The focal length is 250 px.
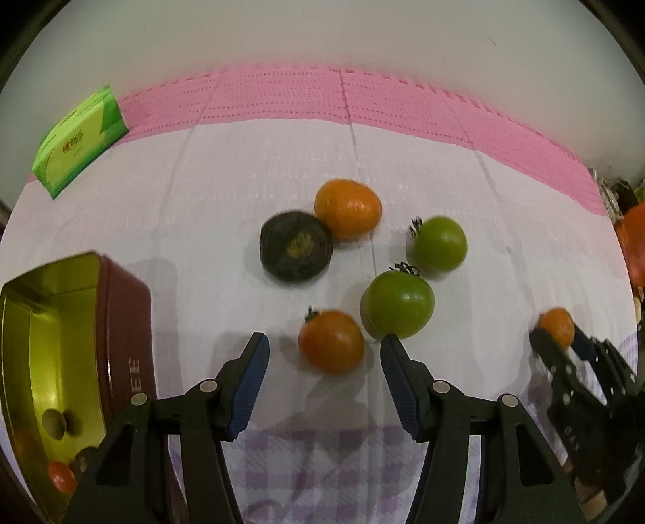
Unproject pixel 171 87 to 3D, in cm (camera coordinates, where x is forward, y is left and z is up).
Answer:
(22.8, 21.8, 26.5)

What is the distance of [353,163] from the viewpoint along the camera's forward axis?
7.24 inches

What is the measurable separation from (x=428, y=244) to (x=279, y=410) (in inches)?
4.89

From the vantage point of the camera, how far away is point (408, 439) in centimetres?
11.4

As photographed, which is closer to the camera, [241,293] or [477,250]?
[241,293]

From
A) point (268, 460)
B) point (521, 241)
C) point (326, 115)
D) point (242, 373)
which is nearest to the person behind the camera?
point (242, 373)

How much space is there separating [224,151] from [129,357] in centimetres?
17.1

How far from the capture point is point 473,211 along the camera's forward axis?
180 mm

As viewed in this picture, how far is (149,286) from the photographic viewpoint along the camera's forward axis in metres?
0.133

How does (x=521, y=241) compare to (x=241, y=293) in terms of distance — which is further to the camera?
(x=521, y=241)

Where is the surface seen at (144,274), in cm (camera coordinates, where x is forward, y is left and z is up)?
(13.5, 12.0, -0.1)

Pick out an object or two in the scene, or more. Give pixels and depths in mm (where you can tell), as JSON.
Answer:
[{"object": "orange tangerine", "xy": [347, 208], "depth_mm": 131}, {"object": "orange-red tomato", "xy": [331, 341], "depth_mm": 106}, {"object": "green tissue pack", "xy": [79, 139]}, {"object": "green tomato", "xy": [397, 304], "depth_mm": 113}, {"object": "dark round fruit", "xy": [296, 250], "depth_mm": 126}, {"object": "gold-lined red tin", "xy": [120, 322], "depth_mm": 94}]

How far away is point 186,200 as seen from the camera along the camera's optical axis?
0.159 metres

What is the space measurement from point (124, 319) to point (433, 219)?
0.185 meters

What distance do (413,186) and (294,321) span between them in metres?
0.139

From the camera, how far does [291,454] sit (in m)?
0.106

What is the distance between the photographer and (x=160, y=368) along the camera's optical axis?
11.5 cm

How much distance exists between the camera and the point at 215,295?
13.6cm
